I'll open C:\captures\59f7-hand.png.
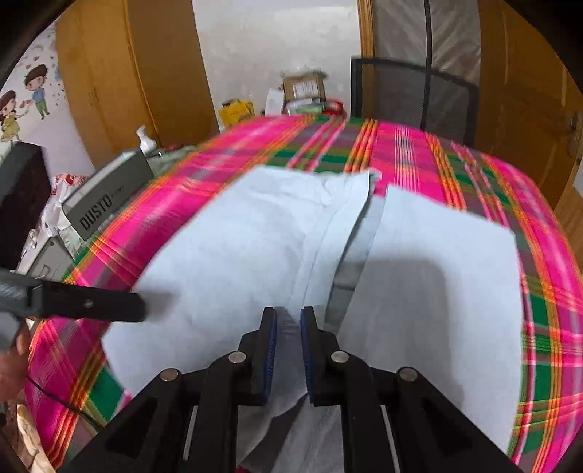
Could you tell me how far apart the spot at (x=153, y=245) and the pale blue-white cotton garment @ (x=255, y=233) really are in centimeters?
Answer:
12.6
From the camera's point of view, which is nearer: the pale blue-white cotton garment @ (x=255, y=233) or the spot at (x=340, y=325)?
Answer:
spot at (x=340, y=325)
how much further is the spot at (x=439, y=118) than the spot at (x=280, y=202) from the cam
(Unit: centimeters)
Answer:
85.9
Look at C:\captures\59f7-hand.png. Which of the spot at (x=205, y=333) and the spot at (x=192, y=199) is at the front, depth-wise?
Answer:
spot at (x=205, y=333)
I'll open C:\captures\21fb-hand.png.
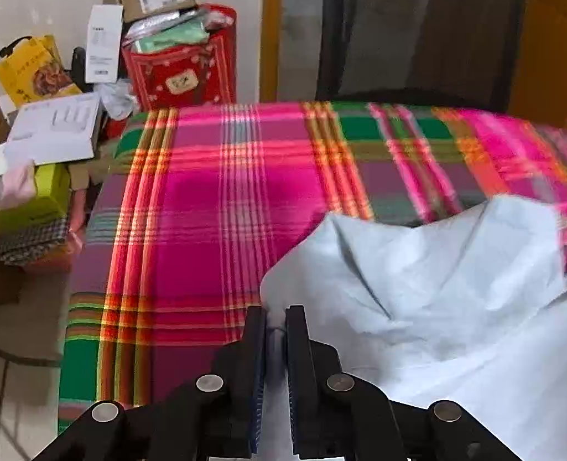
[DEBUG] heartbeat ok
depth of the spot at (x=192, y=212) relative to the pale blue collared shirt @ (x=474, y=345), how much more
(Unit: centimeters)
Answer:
6.1
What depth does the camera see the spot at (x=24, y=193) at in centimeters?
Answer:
66.2
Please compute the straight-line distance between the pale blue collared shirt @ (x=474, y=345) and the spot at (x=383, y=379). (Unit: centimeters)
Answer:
6.1
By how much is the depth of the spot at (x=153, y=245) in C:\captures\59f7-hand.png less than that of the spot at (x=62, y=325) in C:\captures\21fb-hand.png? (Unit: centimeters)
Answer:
60.8
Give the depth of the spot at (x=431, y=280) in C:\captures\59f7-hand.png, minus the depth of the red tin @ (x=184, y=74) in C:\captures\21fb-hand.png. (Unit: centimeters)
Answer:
-61.2
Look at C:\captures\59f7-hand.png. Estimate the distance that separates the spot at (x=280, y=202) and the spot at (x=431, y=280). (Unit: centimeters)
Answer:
14.2
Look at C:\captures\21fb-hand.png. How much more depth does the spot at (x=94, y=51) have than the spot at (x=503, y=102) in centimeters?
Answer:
14.5
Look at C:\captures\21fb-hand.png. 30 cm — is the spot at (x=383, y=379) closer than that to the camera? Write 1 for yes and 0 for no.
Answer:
1
